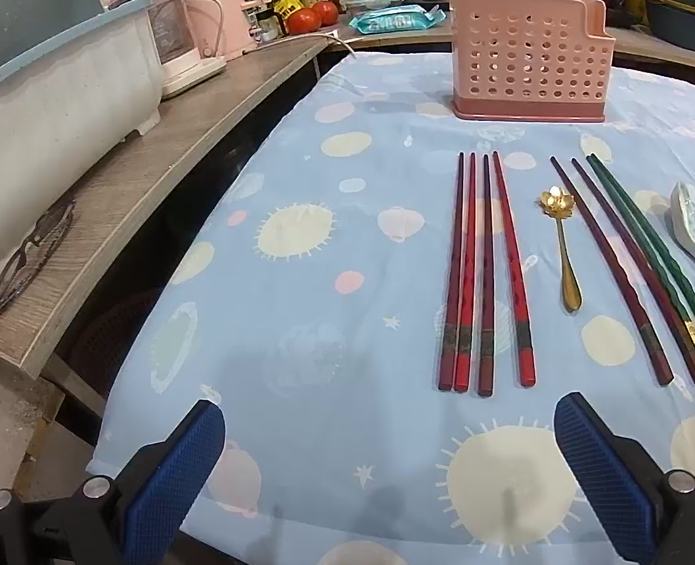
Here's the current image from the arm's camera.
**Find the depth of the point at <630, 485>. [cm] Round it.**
6

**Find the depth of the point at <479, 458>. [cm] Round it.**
17

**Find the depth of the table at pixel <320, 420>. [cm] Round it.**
21

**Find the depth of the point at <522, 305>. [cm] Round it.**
23

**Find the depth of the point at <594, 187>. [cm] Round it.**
29

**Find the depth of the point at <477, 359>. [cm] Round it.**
21

